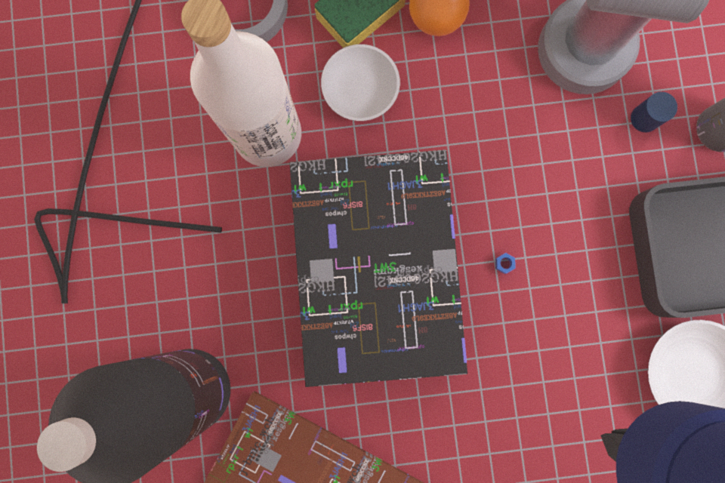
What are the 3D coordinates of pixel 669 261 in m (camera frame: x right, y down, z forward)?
(0.330, 0.022, 0.742)

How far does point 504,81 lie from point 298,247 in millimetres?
300

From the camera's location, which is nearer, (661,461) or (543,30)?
(661,461)

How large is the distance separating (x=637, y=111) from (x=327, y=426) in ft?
1.550

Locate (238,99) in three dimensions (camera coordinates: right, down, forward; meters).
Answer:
(-0.099, -0.114, 0.552)

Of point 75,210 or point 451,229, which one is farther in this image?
point 75,210

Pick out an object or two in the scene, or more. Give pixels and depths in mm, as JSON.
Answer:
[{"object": "bottle", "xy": [133, 415], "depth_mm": 475}, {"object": "bowl", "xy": [689, 364], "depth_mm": 730}]

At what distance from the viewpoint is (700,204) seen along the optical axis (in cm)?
74.9

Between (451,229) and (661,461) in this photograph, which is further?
(451,229)

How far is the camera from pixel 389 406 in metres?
0.730

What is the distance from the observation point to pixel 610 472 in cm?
72.2

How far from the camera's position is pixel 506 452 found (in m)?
0.725

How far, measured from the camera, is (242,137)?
0.633 m

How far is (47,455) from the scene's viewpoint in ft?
1.386

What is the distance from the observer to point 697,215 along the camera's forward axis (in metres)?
0.747

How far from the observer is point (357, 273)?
679mm

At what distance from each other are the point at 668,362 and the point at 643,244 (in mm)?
128

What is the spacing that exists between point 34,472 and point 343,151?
47.1 centimetres
